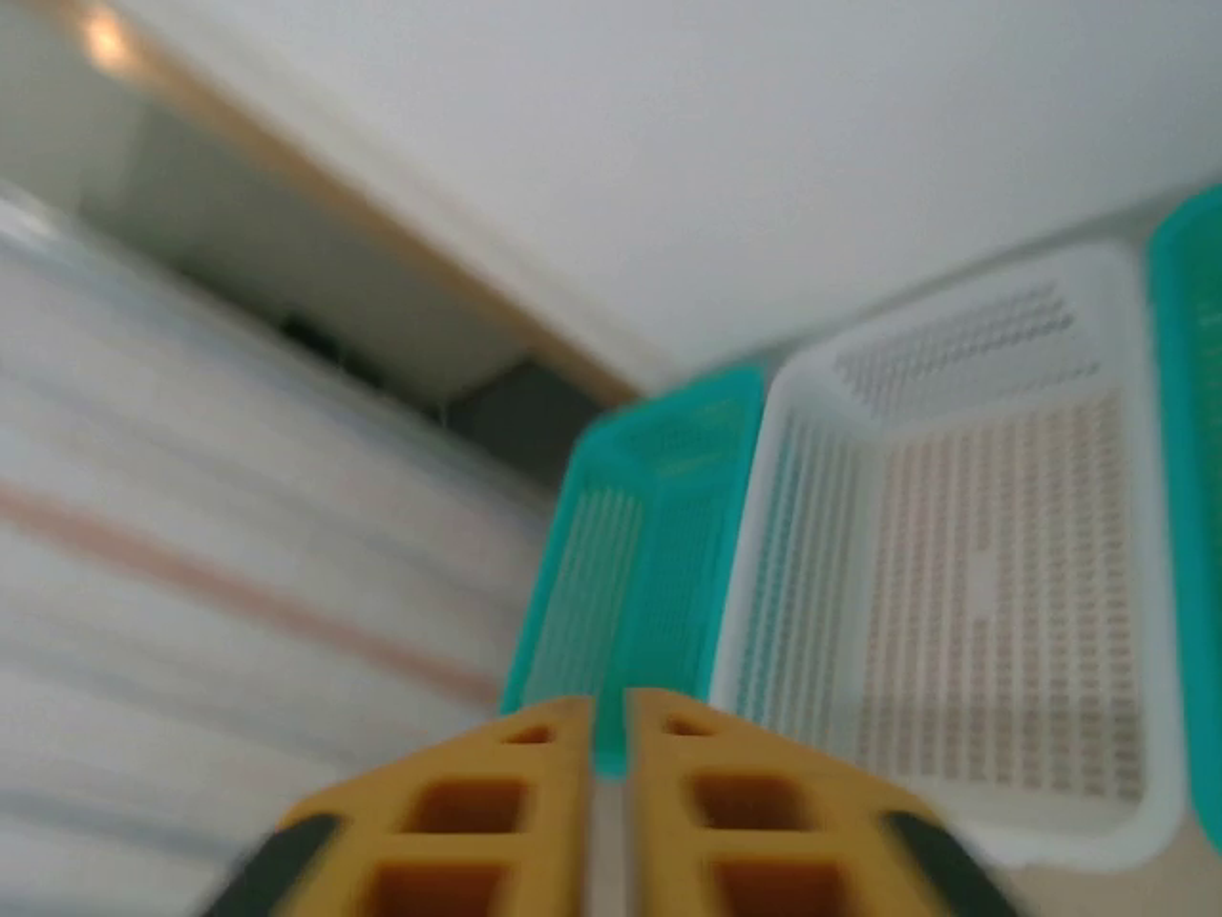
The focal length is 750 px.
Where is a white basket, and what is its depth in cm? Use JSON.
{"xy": [948, 606], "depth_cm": 51.5}
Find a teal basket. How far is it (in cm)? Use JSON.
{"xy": [634, 574], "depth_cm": 79.8}
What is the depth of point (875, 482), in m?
0.61
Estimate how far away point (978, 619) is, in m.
0.49
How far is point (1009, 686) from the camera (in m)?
0.46
